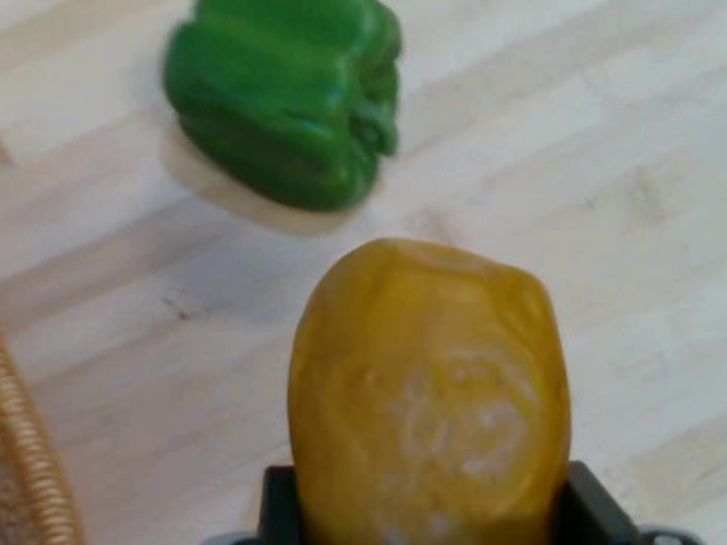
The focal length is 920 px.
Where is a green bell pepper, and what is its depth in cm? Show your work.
Position in the image: (280, 73)
Opposite edges: (168, 98), (396, 98)
Apparent span = 396 - 168 = 228 px
Physical span: about 8.3 cm
Distance from the camera = focal length * physical span / apparent span = 920 * 8.3 / 228 = 33.5 cm
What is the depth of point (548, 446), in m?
0.157
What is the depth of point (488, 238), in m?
0.351
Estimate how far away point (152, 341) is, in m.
0.352
